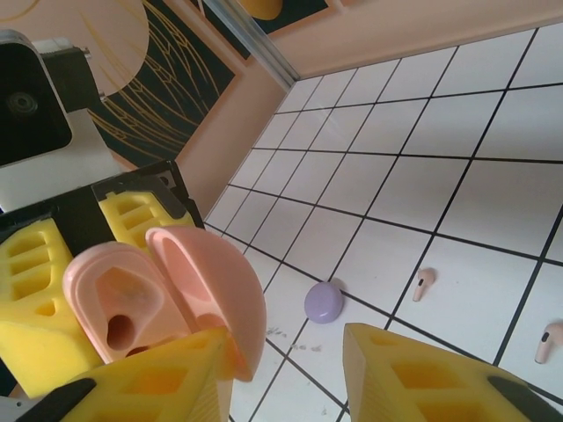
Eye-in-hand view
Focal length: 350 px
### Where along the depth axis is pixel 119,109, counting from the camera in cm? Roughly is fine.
About 70 cm

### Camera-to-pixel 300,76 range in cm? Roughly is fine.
About 87 cm

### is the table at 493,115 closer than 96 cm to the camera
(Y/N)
Y

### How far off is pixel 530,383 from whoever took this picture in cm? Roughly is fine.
About 25 cm

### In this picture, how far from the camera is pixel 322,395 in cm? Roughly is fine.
About 36 cm

